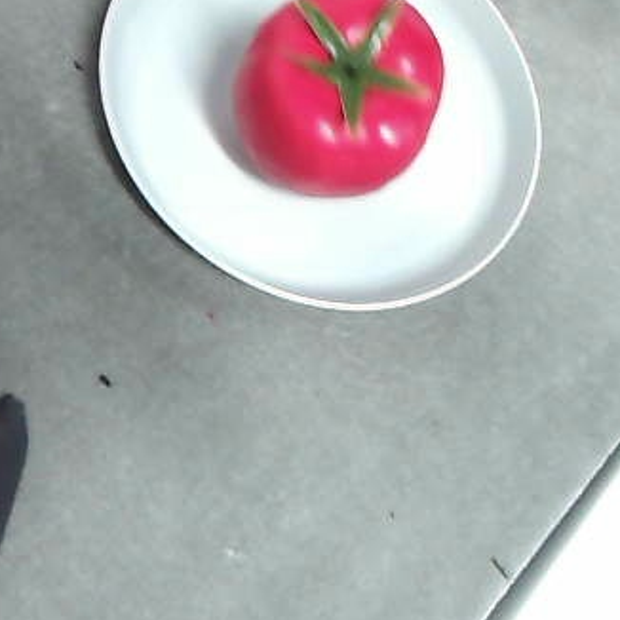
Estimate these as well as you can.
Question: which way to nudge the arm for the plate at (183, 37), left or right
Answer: Hmm, left.

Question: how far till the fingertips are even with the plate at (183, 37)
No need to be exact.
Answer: 10in or so.

